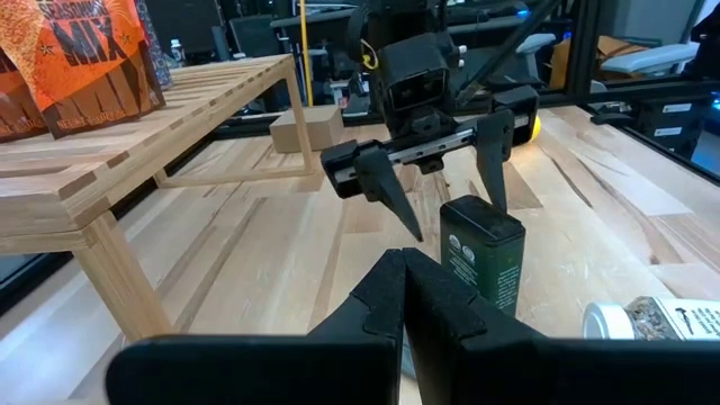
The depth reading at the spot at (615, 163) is 47.1 cm.
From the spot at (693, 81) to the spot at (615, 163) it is 38.0 cm.
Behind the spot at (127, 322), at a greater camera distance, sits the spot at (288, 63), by 28.8 cm.
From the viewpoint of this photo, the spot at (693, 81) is 66.4 cm away.
